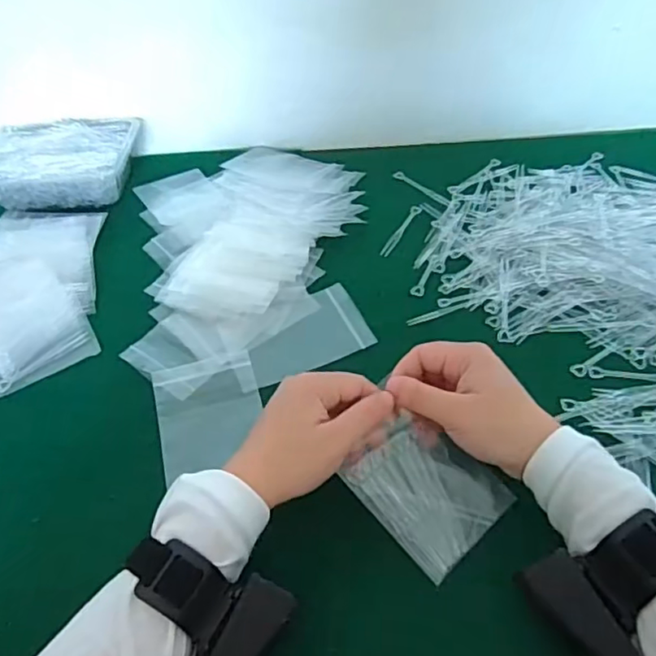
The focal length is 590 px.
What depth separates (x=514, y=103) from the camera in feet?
2.621

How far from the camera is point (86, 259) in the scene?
1.889 ft

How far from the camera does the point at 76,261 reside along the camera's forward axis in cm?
56.9

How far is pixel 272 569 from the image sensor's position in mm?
392

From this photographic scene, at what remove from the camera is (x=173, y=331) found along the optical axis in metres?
0.519

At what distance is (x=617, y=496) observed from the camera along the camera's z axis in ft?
1.091

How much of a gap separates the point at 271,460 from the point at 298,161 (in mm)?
426

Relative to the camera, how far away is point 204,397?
0.474 meters

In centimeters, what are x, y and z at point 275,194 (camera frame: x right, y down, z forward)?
(-5.6, -14.3, 63.2)

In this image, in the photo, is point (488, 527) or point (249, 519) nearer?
point (249, 519)

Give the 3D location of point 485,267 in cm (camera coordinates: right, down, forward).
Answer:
(14.6, -5.6, 55.1)

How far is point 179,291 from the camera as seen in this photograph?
0.533m

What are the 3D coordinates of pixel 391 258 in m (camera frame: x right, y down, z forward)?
(0.062, -0.068, 0.577)

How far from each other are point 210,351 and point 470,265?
0.831ft

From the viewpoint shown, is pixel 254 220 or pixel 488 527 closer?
pixel 488 527

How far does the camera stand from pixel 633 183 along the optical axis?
0.630 metres

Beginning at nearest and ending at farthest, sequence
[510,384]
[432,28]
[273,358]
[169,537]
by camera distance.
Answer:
1. [169,537]
2. [510,384]
3. [273,358]
4. [432,28]

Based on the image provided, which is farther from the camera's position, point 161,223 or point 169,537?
point 161,223

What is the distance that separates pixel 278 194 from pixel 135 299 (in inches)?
7.54

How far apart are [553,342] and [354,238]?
21.4 centimetres

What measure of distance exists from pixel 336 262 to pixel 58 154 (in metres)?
0.331

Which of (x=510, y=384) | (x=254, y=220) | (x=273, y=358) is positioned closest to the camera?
(x=510, y=384)
